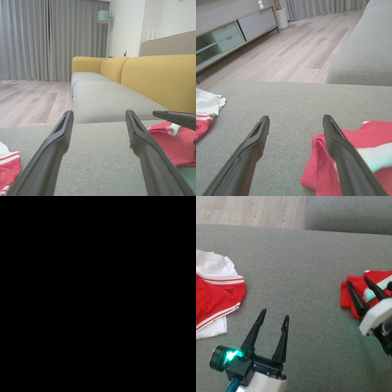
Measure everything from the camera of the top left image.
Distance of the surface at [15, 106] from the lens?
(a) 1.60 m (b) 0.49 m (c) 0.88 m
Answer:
a
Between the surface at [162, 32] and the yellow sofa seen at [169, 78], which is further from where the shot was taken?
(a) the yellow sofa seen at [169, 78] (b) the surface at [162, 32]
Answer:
b
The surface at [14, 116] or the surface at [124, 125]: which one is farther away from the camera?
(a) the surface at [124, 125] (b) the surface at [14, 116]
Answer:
b
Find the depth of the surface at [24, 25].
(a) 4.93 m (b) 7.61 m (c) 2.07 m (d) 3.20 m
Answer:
d
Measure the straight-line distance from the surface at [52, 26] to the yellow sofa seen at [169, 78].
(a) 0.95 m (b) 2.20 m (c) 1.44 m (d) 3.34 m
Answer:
d
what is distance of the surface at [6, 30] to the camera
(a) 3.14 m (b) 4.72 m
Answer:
a
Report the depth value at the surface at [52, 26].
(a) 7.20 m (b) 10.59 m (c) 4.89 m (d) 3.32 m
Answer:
d
